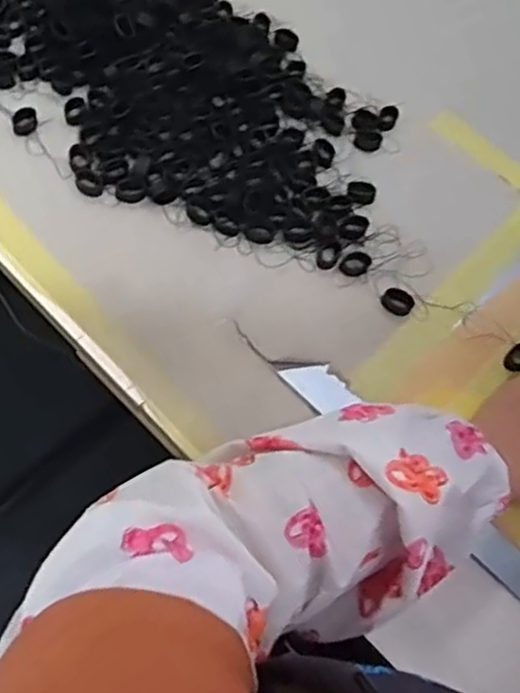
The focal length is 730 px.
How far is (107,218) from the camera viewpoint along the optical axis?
0.48m

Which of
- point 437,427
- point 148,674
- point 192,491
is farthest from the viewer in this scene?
point 437,427

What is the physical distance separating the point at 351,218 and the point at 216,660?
335 mm

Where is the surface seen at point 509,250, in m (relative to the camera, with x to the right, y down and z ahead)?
(0.181, -0.070, 0.532)

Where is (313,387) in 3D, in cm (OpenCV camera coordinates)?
(3.3, 2.5, 45.7)

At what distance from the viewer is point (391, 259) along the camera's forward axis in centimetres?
50.3

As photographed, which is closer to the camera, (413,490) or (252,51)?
(413,490)

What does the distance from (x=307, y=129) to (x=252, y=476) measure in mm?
311

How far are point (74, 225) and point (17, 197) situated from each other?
0.04 metres

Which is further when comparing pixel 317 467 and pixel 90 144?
pixel 90 144

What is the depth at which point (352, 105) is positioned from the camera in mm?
561

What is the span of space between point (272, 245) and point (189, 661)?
312mm

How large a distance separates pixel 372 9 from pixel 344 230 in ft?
1.11

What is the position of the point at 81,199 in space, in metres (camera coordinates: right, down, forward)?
(-0.121, -0.100, 0.486)

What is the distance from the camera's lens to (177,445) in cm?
42.9

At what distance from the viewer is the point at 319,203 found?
1.675 ft

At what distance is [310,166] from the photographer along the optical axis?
53.1 centimetres

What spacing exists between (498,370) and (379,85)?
0.39 meters

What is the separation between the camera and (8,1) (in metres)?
0.54

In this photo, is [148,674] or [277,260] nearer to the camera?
[148,674]

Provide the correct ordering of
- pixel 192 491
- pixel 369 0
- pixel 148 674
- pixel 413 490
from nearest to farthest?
pixel 148 674 < pixel 192 491 < pixel 413 490 < pixel 369 0

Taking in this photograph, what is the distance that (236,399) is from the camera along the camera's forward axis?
1.482 feet

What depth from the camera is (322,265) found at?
492 millimetres
